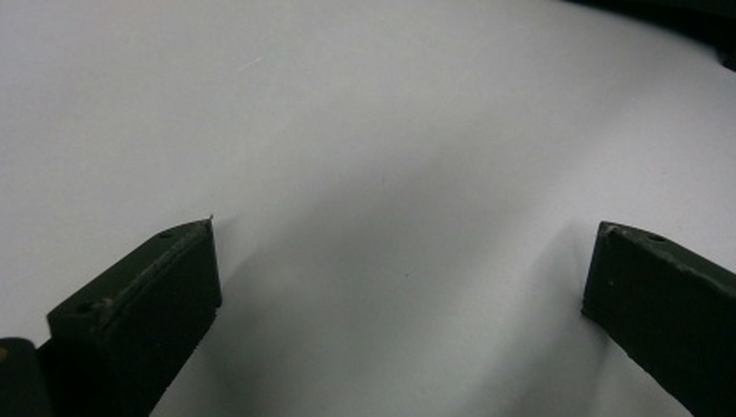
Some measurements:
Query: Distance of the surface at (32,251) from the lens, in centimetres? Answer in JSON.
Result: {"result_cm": 11.3}
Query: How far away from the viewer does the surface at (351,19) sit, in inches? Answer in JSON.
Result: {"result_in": 6.0}
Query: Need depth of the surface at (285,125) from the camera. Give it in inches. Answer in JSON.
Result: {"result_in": 5.2}
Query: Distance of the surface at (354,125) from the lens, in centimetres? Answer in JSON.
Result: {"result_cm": 13.1}
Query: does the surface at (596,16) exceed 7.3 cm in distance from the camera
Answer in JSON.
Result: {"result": true}
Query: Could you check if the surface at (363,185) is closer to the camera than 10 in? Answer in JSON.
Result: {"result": true}
